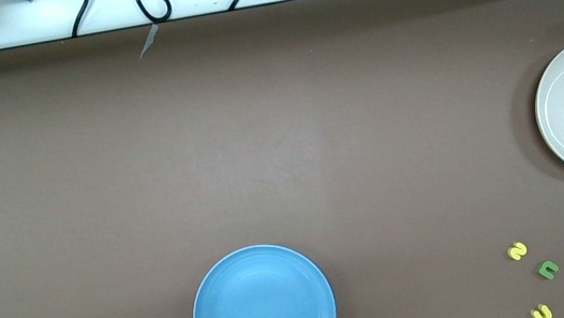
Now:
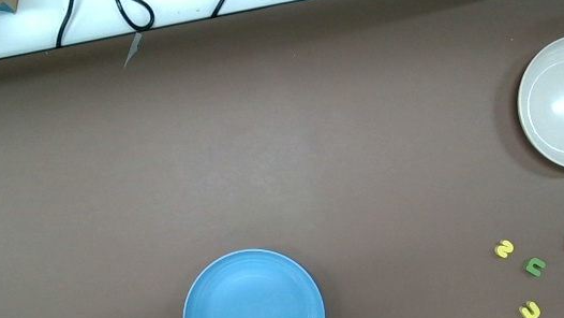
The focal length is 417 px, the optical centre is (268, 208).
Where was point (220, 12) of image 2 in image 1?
[237, 5]
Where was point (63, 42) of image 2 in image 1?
[79, 32]
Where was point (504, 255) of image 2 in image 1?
[517, 257]
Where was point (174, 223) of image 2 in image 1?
[186, 217]
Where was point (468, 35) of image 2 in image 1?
[486, 35]
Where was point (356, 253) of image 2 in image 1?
[368, 251]
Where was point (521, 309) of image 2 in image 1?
[533, 312]
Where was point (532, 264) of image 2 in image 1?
[545, 267]
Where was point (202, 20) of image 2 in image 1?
[219, 13]
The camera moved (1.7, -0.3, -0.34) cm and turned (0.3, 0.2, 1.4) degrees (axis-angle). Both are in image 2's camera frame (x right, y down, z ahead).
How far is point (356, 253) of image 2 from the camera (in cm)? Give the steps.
Same point in image 1: (368, 251)
Lens distortion: small
With the camera's turn undone = (368, 251) rotated by (-0.3, -0.2, -1.4) degrees = (368, 251)
Disparity in x = 368 - 356 = 12 px
Pixels from centre = 368 - 268 = 100 px
Depth = (focal length * move right - pixels from centre * move ahead) / disparity = (417 * 1.7 - 100 * (-0.34)) / 12 = (708.9 - (-34)) / 12 = 742.9 / 12 = 61.9 cm
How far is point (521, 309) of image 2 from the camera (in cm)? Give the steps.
Same point in image 1: (533, 312)
Lens distortion: small
With the camera's turn undone = (533, 312) rotated by (-0.3, -0.2, -1.4) degrees = (534, 308)
Disparity in x = 534 - 521 = 13 px
Pixels from centre = 534 - 268 = 266 px
Depth = (focal length * move right - pixels from centre * move ahead) / disparity = (417 * 1.7 - 266 * (-0.34)) / 13 = (708.9 - (-90.44)) / 13 = 799.34 / 13 = 61.5 cm
